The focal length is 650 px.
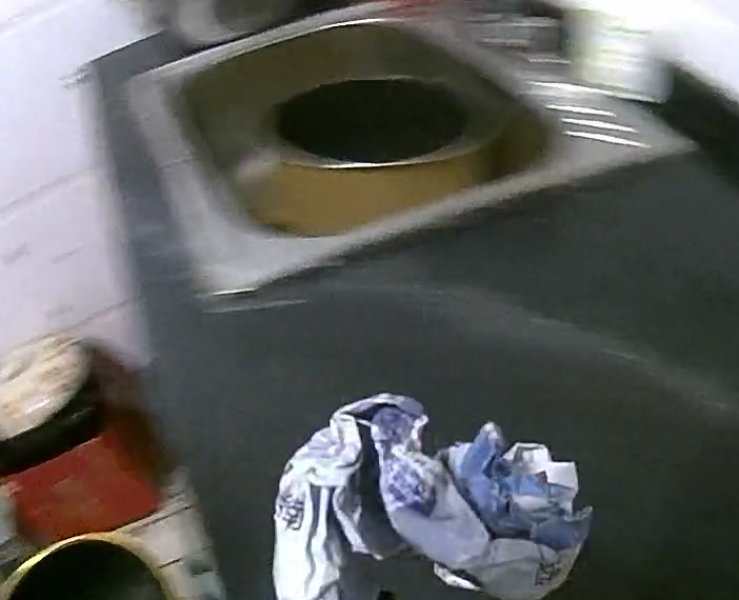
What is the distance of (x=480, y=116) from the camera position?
64.5 centimetres

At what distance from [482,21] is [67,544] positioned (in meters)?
0.708

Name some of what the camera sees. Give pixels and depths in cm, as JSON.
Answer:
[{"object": "dark counter", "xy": [654, 402], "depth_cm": 32.4}]

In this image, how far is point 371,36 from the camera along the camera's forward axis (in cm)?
78.2

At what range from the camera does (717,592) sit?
0.244m

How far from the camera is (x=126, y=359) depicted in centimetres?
126.4

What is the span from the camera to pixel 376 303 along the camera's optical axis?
1.319ft

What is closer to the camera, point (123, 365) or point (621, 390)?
point (621, 390)

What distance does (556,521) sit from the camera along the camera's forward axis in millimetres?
116

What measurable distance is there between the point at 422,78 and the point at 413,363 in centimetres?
47.8

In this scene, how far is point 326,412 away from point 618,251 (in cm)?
22.5

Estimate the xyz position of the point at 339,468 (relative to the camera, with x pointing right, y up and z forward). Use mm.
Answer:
(-5, -27, 102)

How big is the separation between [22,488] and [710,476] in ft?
3.549

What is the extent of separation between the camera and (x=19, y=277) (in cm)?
105.3

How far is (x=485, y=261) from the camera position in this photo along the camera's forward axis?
16.50 inches

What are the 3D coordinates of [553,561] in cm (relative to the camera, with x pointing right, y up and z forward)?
(3.7, -5.0, 11.6)

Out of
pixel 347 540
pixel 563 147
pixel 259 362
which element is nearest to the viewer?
pixel 347 540
